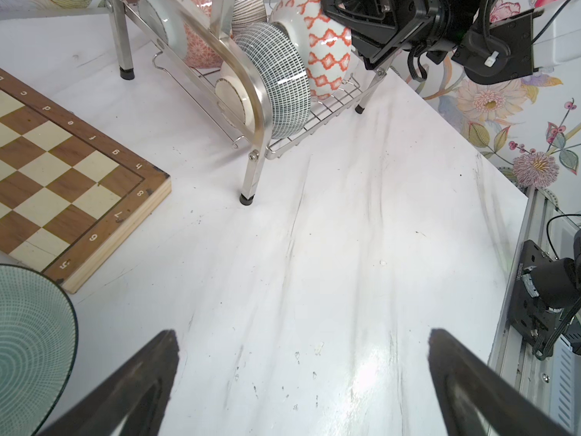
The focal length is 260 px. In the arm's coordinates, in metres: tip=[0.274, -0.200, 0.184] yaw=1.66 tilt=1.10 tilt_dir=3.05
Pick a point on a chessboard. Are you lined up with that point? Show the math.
Chessboard: pixel (44, 187)
Going straight down, the gripper lands at: (234, 373)
Offset right in the picture ~ -0.182 m
Offset up in the picture ~ 0.123 m
Picture right, in the arm's axes = (cos(yaw), sin(yaw)) = (cos(1.66), sin(1.66)) = (-0.089, 0.996)
Picture up, in the arm's axes = (-sin(yaw), cos(yaw)) = (-0.996, -0.089)
Move = offset right * picture right + offset up * picture up = -0.182 * (-0.089, 0.996) + 0.123 * (-0.996, -0.089) = (-0.106, -0.192) m
Target = tip + move = (0.274, -0.200) + (-0.106, -0.192) = (0.168, -0.392) m
Distance to move = sqrt((-0.106)**2 + (-0.192)**2) = 0.219 m
Lined up (within 0.02 m)? 0.219 >= 0.02, so no
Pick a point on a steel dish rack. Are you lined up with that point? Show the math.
Steel dish rack: pixel (213, 28)
Going straight down, the gripper lands at: (234, 373)
Offset right in the picture ~ -0.068 m
Offset up in the picture ~ 0.207 m
Picture right, in the arm's axes = (cos(yaw), sin(yaw)) = (cos(1.66), sin(1.66)) = (-0.089, 0.996)
Picture up, in the arm's axes = (-sin(yaw), cos(yaw)) = (-0.996, -0.089)
Move = offset right * picture right + offset up * picture up = -0.068 * (-0.089, 0.996) + 0.207 * (-0.996, -0.089) = (-0.200, -0.086) m
Target = tip + move = (0.274, -0.200) + (-0.200, -0.086) = (0.074, -0.286) m
Distance to move = sqrt((-0.200)**2 + (-0.086)**2) = 0.218 m
Lined up (within 0.02 m)? 0.218 >= 0.02, so no
